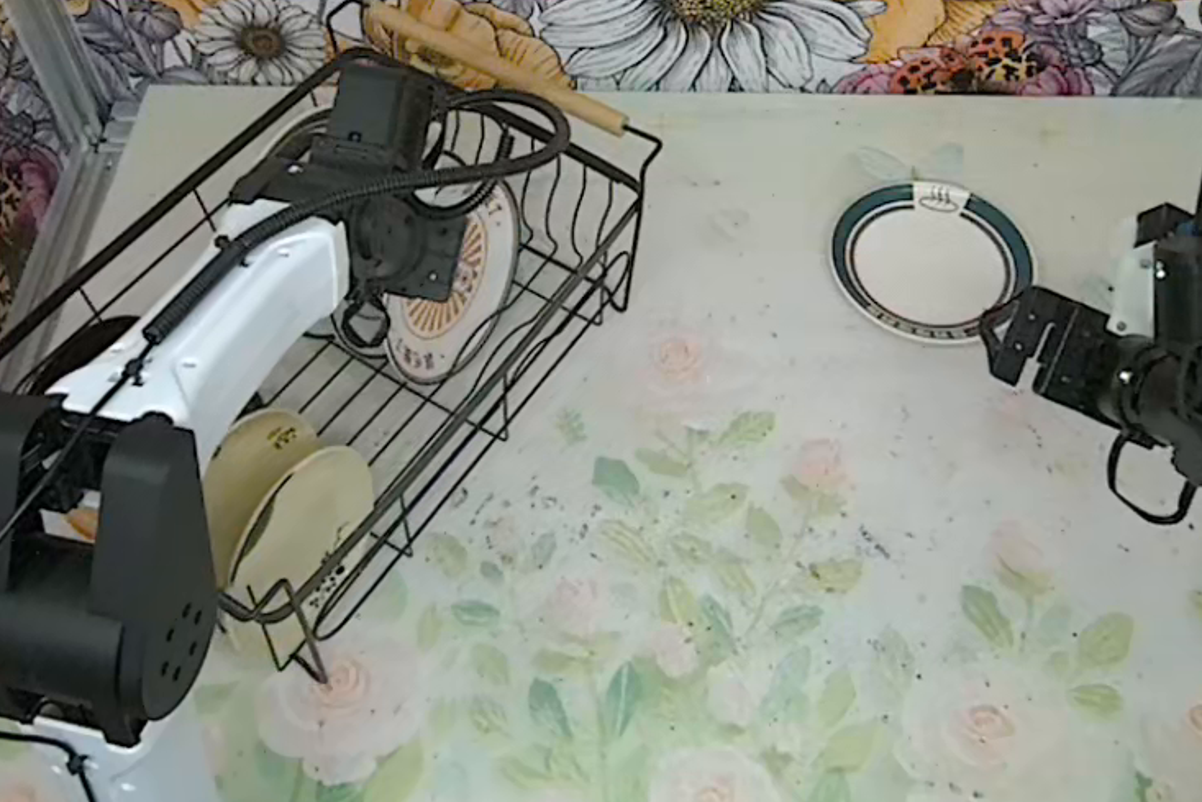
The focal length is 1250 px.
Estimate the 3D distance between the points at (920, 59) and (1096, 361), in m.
0.519
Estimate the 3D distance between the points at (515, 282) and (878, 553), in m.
0.371
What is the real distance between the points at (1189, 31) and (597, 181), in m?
0.639
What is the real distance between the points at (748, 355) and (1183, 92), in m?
0.576
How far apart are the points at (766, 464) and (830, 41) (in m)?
0.448
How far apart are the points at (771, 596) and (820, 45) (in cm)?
55.0
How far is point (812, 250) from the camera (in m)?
1.127
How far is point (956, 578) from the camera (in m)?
0.934
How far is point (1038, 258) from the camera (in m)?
1.101
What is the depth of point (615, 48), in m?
1.226
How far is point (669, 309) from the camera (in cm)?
107.7
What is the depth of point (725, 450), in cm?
100.2
